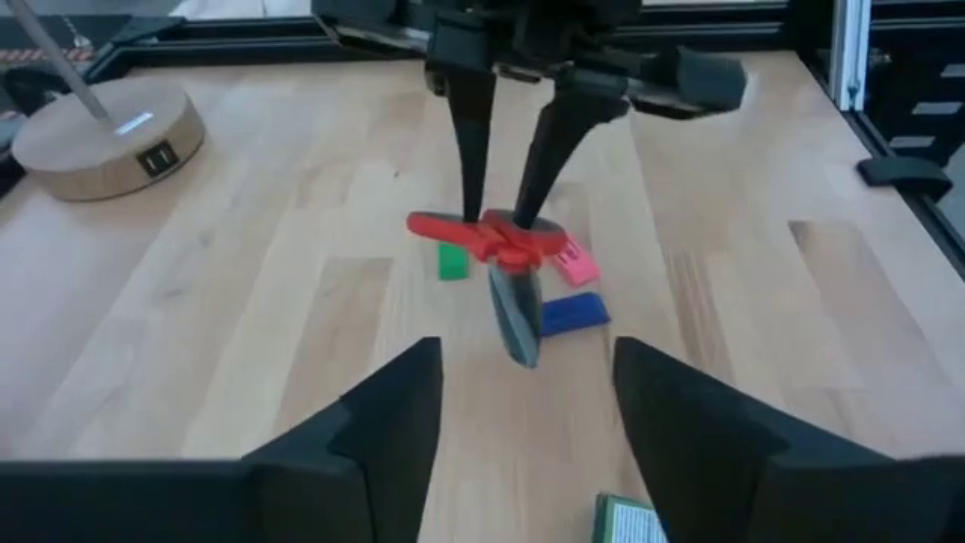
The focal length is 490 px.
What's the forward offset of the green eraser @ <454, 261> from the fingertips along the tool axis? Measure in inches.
Ignoring sideways offset, the green eraser @ <454, 261> is ahead of the fingertips along the gripper's pointing direction by 8.7 in.

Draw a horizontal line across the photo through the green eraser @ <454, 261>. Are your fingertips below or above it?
The fingertips appear below the green eraser @ <454, 261> in the photo.

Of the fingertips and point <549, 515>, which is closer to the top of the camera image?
The fingertips are nearer the top of the camera image than point <549, 515>.

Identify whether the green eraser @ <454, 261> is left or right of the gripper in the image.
Relative to my fingers, the green eraser @ <454, 261> is on my left.

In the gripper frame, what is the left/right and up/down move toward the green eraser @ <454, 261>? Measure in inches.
To line the gripper up with the green eraser @ <454, 261> in its own frame, it should move 1.3 in left and 1.9 in down.

